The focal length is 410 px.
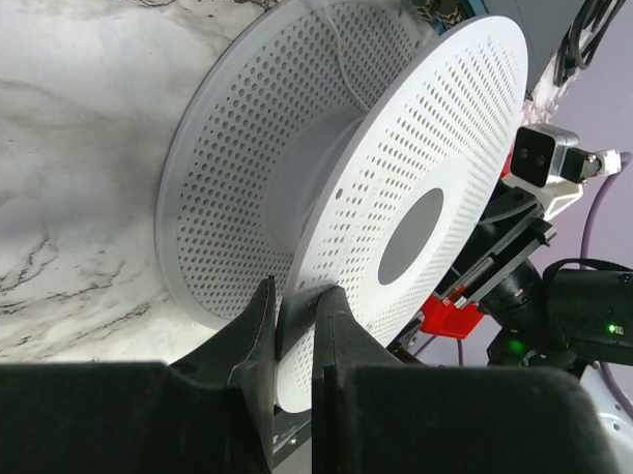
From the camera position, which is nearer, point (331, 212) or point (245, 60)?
point (331, 212)

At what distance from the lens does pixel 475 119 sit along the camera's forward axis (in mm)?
171

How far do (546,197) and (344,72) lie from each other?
20.3cm

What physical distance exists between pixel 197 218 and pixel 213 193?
0.54 inches

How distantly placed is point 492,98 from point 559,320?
232 mm

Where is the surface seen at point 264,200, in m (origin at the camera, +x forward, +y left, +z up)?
(0.204, 0.026, 0.018)

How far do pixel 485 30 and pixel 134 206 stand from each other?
13.5 centimetres

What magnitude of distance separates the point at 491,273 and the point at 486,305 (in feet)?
0.20

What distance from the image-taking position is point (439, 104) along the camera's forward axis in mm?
136

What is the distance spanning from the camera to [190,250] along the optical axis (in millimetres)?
185

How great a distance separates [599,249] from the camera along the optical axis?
0.64 m

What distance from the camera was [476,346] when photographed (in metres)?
0.81

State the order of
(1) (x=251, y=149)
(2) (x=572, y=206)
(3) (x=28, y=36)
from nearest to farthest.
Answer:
(3) (x=28, y=36) → (1) (x=251, y=149) → (2) (x=572, y=206)

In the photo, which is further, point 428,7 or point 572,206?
point 572,206

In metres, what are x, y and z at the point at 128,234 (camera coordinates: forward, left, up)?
(0.156, 0.072, 0.001)

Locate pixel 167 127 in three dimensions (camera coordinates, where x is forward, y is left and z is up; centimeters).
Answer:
(14.5, 5.3, 3.9)

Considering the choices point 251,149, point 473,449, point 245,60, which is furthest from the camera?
point 251,149

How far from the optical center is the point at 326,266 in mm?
132

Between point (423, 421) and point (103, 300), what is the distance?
6.42 inches

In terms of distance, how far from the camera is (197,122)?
0.495ft

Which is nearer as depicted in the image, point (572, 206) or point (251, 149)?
point (251, 149)

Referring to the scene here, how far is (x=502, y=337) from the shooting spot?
371 mm

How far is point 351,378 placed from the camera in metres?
0.04
